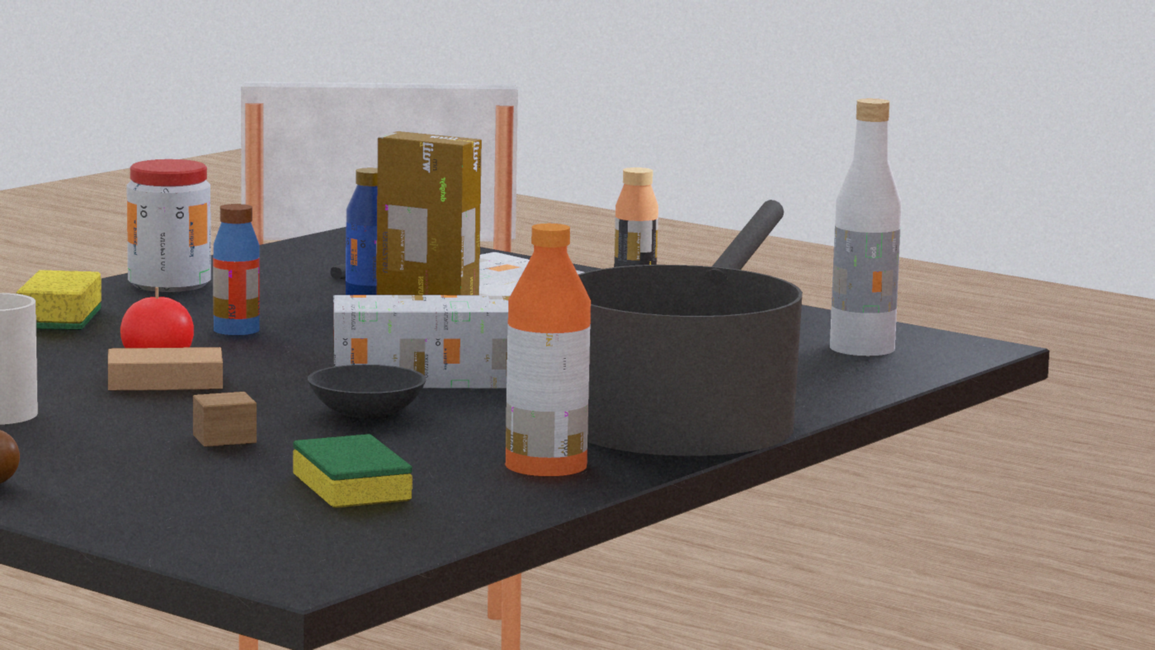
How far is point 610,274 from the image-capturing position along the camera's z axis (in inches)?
101.40

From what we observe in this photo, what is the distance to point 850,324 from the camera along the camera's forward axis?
277.6 centimetres

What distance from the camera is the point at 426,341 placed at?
2615 millimetres

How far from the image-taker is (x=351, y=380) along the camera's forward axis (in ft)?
8.456

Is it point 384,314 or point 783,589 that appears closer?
point 384,314

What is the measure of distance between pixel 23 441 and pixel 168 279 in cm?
55.7

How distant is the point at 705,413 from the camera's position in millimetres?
2424

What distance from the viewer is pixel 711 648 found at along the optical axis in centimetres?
468.8

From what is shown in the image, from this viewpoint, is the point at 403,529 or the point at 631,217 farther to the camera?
the point at 631,217

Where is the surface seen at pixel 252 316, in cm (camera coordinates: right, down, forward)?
(-30.1, -0.8, 280.7)

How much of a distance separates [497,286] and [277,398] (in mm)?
446

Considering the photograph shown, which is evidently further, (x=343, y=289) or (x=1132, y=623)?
(x=1132, y=623)

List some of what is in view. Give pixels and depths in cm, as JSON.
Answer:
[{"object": "bottle", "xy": [867, 242], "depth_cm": 275.5}]

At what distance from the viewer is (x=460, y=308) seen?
2.623 m

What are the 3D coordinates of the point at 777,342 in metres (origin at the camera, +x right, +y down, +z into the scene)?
(0.161, 0.014, 2.444)

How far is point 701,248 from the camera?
7690mm

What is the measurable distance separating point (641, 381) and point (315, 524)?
1.076 ft

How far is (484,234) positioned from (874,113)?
1.971 meters
